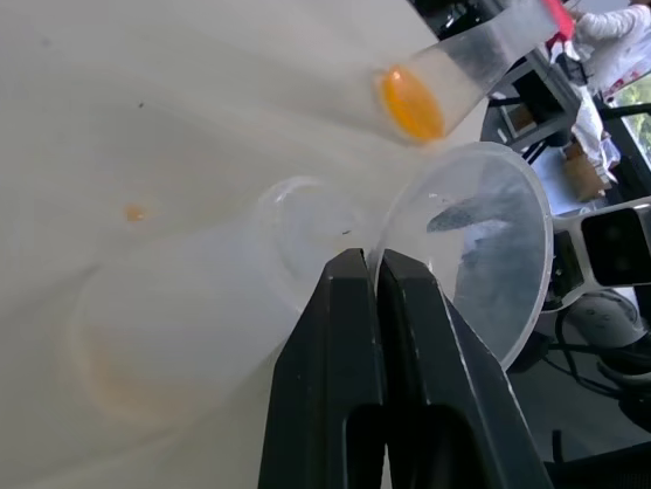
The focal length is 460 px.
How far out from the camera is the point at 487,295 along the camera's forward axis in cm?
14.2

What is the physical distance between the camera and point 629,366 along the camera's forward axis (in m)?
0.406

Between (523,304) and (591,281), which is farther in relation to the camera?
(591,281)

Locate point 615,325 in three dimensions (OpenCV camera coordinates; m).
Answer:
(0.240, 0.068, 0.378)

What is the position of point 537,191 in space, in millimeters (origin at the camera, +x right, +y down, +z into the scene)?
(62, -16, 133)

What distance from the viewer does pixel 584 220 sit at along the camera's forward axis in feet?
0.879

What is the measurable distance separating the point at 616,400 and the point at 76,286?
0.530 meters

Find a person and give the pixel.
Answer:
(649,9)

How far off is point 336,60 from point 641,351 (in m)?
0.375

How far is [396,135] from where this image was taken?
0.443 meters

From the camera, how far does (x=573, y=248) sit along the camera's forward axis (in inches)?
10.79

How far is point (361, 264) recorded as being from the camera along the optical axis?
86 mm

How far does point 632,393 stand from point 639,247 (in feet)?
0.839

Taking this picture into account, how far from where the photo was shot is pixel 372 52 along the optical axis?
47.6 centimetres

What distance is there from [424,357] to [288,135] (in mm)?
298

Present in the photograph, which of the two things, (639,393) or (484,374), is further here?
(639,393)

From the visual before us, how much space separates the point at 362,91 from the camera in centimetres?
43.7

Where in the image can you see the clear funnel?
(473,243)
